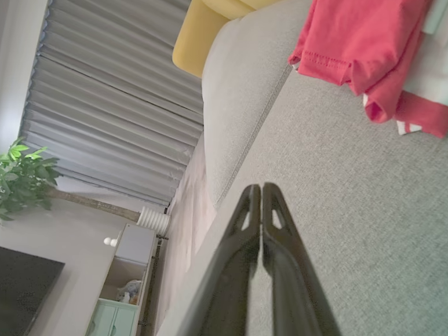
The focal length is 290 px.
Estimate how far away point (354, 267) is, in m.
0.165
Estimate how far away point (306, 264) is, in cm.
6.9
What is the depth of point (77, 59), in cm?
329.9
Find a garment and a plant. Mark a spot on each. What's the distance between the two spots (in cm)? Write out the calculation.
Garment: at (359, 36), depth ~ 17.8 cm
Plant: at (19, 180), depth ~ 285.2 cm
Gap in the image plane ~ 250.5 cm
Depth gap = 285.2 - 17.8 = 267.4 cm
Straight-line distance = sqrt(gap in the image plane**2 + depth gap**2) = sqrt(250.5**2 + 267.4**2) = 366.4 cm
